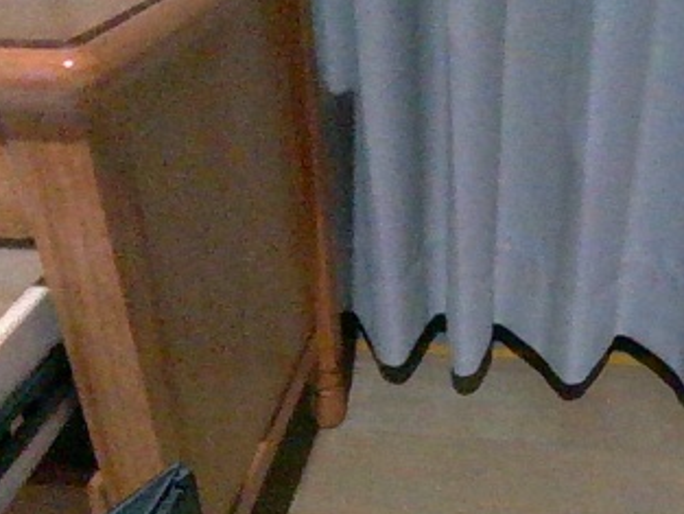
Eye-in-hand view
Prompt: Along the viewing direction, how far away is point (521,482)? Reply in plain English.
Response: The distance from the camera to point (521,482) is 84.9 cm.

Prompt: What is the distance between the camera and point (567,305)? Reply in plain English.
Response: Point (567,305) has a depth from the camera of 91.5 cm.

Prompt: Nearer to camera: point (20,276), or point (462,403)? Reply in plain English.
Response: When point (20,276) and point (462,403) are compared by distance to the camera, the closer is point (20,276).

